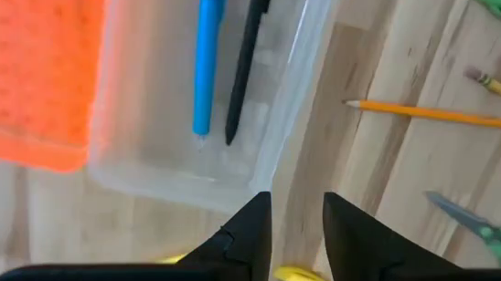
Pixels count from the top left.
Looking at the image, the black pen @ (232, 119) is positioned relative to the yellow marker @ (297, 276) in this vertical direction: up.
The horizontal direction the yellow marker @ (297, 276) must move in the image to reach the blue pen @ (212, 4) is left.
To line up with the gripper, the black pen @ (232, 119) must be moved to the right in this image.
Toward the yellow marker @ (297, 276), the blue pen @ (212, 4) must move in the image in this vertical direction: down.
